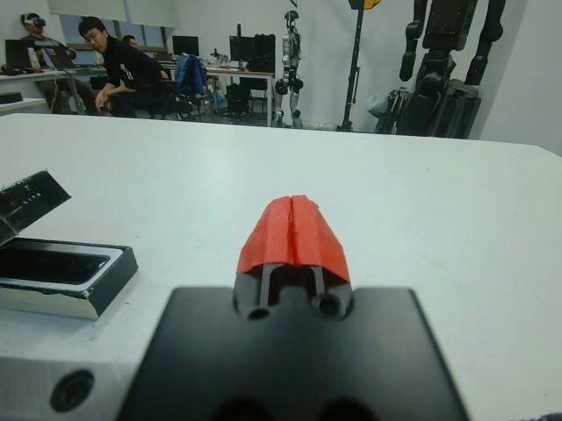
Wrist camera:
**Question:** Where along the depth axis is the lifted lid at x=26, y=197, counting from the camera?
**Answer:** I'd say 16.8 cm.

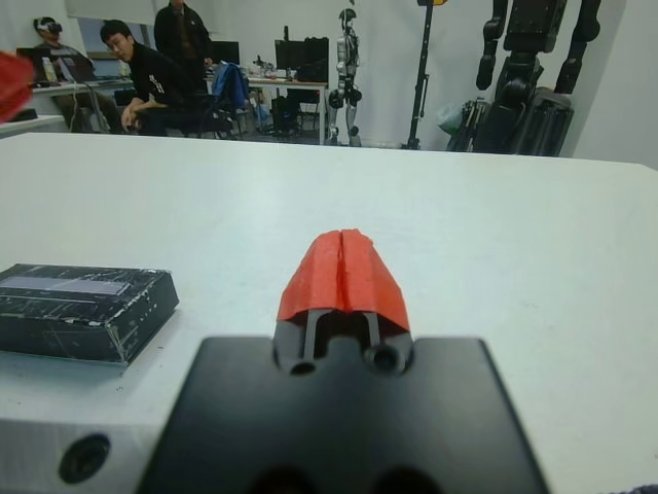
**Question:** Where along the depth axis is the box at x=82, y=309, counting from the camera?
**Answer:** I'd say 16.1 cm.

